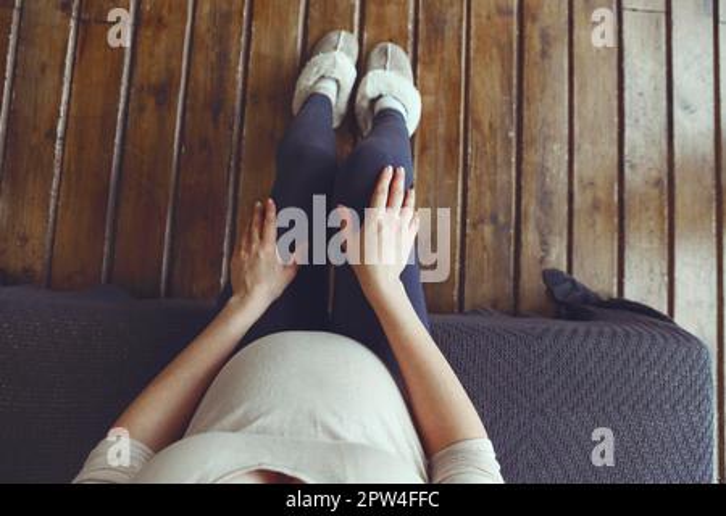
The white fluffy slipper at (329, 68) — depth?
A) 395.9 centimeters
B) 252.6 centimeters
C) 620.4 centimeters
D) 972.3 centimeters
B
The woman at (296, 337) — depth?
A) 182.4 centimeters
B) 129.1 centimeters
A
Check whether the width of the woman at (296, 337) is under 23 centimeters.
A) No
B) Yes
A
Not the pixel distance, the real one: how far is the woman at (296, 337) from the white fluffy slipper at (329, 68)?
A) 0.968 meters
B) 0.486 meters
A
